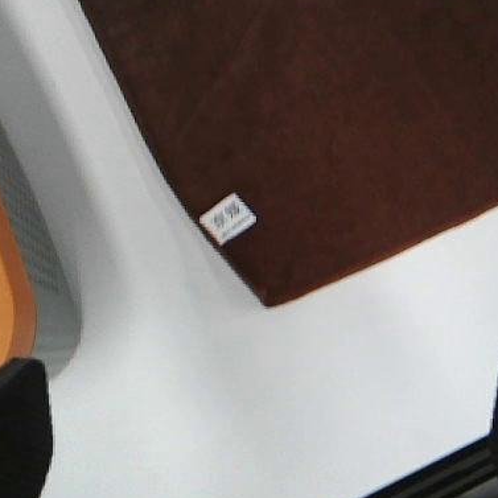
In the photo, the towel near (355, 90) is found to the right of the gripper.
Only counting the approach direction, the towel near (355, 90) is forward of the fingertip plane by 39 centimetres.
